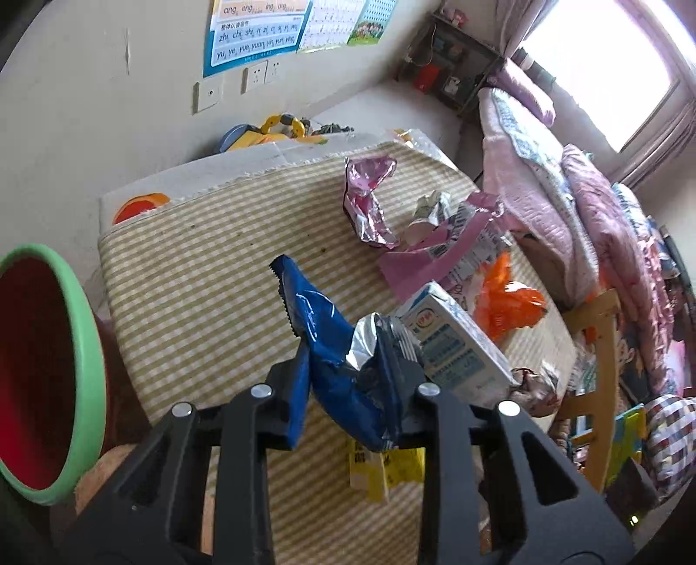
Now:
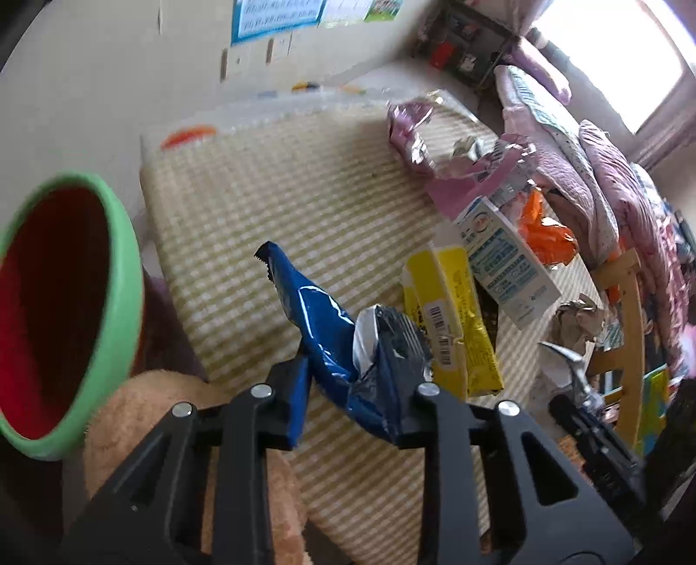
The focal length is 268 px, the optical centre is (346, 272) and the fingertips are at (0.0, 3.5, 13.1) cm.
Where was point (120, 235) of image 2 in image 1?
[76, 307]
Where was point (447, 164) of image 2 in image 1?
[406, 228]
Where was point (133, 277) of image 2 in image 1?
[94, 348]
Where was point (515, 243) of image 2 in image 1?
[462, 337]
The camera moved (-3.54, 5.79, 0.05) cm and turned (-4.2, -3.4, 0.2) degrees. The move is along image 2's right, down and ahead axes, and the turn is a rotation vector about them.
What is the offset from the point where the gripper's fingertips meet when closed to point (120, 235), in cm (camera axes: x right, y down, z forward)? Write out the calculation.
Match in image 1: (76, 307)
Lens distortion: too large to triangulate
Estimated depth: about 13.4 cm
Right of the camera: about -15.5 cm
Down from the camera: about -2.5 cm
Offset = (right, down, depth) - fingertips = (-15.5, -2.5, 13.4) - (0.0, 3.5, 13.1) = (-15.5, -6.0, 0.3) cm
Between the fingers? no
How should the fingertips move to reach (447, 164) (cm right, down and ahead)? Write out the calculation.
Match in image 1: (406, 228)
Lens distortion: too large to triangulate
Estimated depth: about 27.7 cm
Right of the camera: about 11.7 cm
Down from the camera: about -12.5 cm
Offset = (right, down, depth) - fingertips = (11.7, -12.5, 27.7) - (0.0, 3.5, 13.1) = (11.7, -16.0, 14.6) cm
Between the fingers? no
